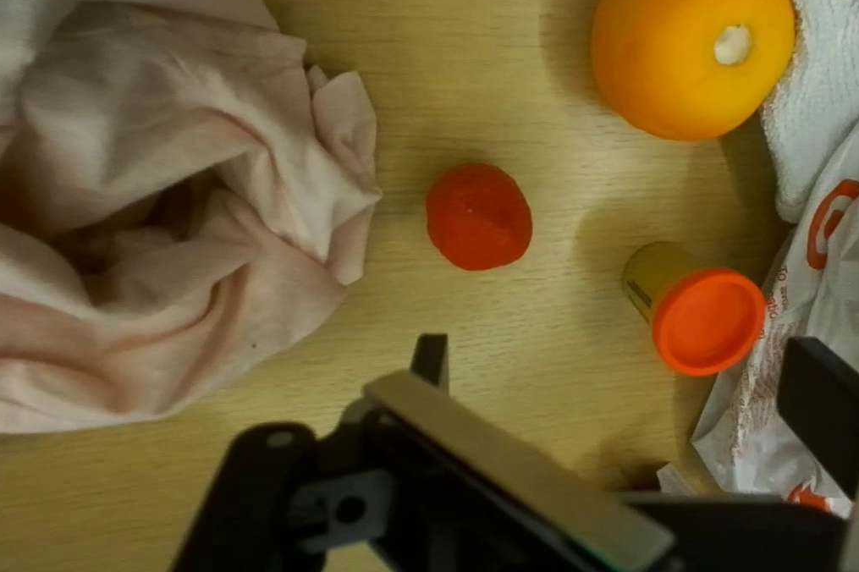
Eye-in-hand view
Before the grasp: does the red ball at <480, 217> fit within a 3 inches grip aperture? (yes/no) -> Yes
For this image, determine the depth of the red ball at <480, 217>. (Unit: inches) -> Looks like 9 inches.
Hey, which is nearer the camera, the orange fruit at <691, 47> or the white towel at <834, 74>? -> The orange fruit is closest.
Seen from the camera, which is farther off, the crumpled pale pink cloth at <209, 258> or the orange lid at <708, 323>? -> The orange lid is more distant.
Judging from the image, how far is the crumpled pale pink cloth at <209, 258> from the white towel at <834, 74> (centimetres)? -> Looks like 25 centimetres.
